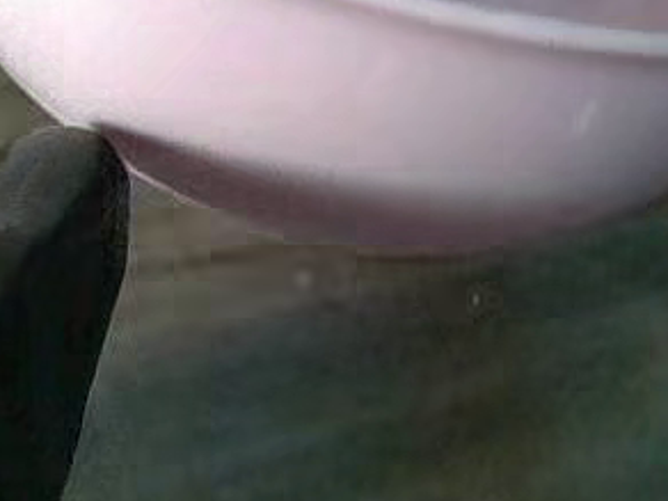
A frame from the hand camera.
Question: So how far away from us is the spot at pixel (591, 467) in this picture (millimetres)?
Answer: 133

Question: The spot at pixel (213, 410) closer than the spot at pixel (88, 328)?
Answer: No

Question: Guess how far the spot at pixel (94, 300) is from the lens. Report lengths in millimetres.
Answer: 88

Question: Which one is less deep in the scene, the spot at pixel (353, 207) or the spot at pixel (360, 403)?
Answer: spot at pixel (353, 207)

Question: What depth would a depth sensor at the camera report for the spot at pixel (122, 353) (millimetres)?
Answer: 127

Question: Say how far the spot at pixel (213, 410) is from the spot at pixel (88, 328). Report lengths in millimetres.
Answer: 40

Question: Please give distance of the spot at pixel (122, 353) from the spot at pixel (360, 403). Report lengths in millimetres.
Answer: 33

